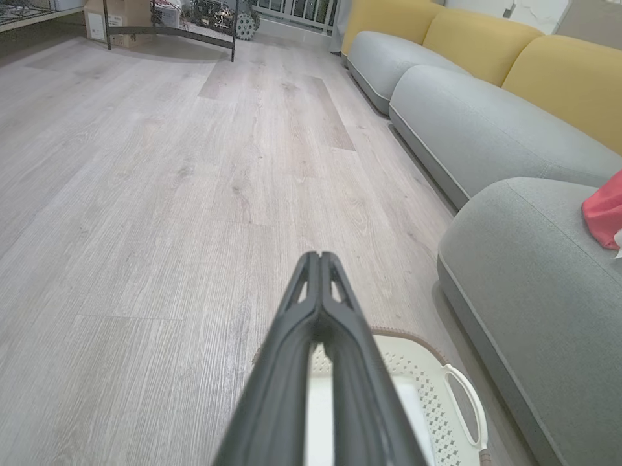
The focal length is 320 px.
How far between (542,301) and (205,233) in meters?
0.700

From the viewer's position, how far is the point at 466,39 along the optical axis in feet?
6.354

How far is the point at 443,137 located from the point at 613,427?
3.397 feet

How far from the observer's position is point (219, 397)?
1.675 ft

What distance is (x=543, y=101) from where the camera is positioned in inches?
54.17

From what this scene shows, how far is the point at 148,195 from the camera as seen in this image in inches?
33.49

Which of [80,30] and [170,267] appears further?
[80,30]

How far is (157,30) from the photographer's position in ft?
6.049

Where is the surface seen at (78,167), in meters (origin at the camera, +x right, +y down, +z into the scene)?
(-0.641, -0.182, 0.882)

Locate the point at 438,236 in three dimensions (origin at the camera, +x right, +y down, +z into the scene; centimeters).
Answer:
(40.4, 1.1, 97.9)

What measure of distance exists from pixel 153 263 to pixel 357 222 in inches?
21.77

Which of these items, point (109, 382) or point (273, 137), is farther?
point (273, 137)

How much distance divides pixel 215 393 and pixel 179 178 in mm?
641

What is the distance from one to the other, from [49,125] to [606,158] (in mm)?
1751

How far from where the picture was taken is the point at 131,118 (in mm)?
1163

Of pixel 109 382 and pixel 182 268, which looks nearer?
pixel 109 382

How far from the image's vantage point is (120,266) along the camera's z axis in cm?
66.1

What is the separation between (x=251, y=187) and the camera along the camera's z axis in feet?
3.211

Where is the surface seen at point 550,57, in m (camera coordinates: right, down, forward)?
(1.124, -0.829, 1.362)

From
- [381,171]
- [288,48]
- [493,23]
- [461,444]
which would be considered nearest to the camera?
[461,444]

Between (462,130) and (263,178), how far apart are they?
0.719m

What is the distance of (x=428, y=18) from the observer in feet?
7.783

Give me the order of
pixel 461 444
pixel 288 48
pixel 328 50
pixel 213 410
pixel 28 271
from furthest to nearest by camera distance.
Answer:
pixel 328 50
pixel 288 48
pixel 28 271
pixel 213 410
pixel 461 444
